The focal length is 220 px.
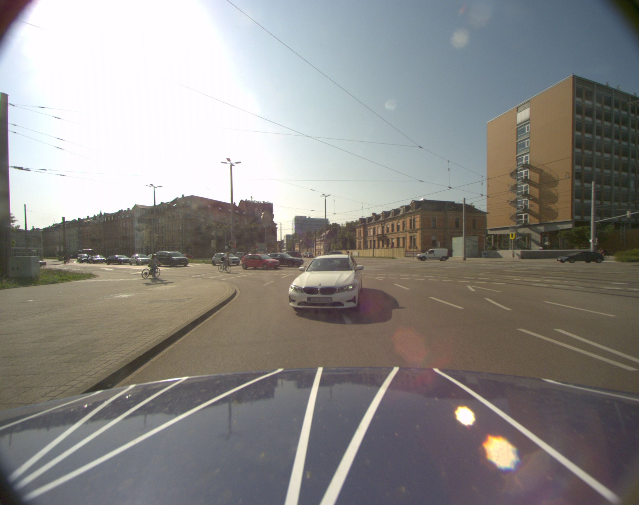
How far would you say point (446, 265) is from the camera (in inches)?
903

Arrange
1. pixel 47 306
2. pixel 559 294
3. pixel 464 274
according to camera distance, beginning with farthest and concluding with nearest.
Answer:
pixel 464 274, pixel 559 294, pixel 47 306

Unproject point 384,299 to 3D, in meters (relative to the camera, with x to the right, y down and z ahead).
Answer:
(2.13, 1.51, 7.56)

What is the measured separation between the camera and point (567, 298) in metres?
7.40

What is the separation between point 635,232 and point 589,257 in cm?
3022

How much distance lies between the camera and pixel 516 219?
2217 inches

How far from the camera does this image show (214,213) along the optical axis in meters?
72.8

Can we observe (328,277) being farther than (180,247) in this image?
No

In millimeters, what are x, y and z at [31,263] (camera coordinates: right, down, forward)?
(-15442, 442, 11974)

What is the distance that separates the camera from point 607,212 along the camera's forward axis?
51936 millimetres

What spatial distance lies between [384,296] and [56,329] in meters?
8.96

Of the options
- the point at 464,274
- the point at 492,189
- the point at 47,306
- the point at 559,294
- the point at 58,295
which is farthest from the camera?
the point at 492,189

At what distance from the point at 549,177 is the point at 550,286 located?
203 ft

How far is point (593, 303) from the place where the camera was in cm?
689

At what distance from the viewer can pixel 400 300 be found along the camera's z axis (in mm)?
7402

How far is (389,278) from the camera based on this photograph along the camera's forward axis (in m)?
13.4

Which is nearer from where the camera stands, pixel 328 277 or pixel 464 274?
pixel 328 277

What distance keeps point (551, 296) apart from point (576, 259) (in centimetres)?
3214

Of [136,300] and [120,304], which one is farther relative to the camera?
[136,300]

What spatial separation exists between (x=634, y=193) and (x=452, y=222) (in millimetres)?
45575

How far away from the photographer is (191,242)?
66.6m

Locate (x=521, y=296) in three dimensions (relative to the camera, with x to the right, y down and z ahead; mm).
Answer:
(7167, 1460, 8017)

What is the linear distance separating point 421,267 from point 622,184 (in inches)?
2848
